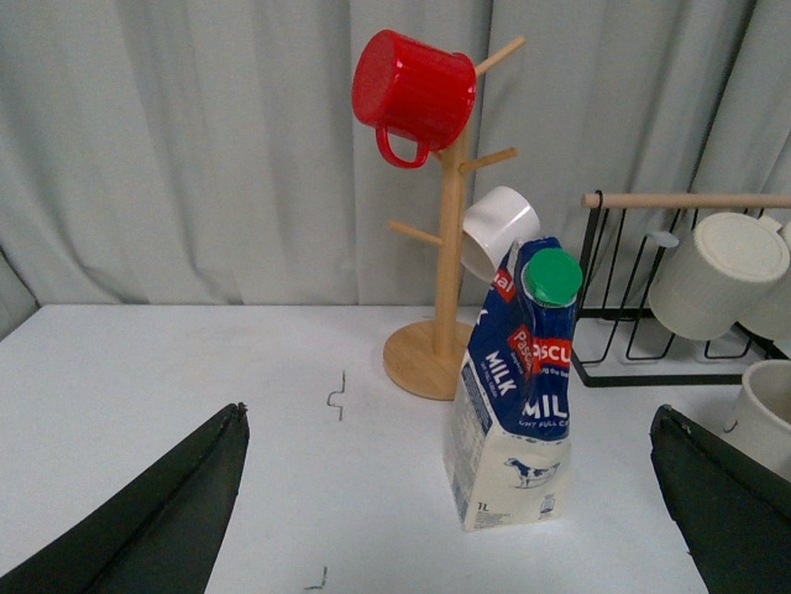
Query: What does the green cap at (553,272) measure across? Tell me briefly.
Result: Probably around 31mm.
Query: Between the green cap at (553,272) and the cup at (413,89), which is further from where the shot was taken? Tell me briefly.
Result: The cup is further.
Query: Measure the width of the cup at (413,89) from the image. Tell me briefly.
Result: 87mm
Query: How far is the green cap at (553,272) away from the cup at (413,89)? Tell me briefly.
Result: Best guess: 159mm.
